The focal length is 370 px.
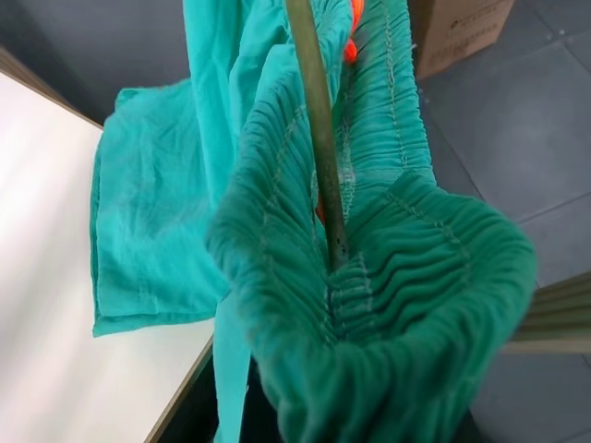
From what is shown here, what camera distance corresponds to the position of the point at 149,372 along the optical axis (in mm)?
259

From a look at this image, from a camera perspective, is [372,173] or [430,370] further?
[372,173]

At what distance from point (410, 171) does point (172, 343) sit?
230 millimetres

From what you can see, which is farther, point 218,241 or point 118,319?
point 118,319

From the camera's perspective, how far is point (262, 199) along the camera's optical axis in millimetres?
73

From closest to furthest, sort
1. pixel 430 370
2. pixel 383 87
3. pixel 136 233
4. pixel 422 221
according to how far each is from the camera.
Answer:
pixel 430 370 → pixel 422 221 → pixel 383 87 → pixel 136 233

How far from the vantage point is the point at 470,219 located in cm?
8.0

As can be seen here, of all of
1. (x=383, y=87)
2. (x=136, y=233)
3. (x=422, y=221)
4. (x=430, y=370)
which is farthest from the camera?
(x=136, y=233)

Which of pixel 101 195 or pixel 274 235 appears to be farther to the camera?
pixel 101 195

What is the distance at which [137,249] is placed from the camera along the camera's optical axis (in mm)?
263

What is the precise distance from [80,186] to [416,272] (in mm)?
341

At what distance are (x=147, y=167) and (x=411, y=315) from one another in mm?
263

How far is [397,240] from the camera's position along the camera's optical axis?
82 mm

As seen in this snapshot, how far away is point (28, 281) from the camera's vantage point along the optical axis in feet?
0.990

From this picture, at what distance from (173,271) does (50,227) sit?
150 millimetres

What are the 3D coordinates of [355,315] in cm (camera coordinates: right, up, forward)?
(1.4, -2.0, 7.6)

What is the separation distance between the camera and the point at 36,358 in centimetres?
27.4

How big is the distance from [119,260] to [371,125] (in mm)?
226

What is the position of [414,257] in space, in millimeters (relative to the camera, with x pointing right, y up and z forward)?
(27, -8, 79)

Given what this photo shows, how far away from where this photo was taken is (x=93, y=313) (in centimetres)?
28.3

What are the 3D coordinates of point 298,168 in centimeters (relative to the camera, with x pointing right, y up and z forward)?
(0.2, 1.2, 8.3)

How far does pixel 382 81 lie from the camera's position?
13.3cm

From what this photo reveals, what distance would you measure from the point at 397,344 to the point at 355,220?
37mm
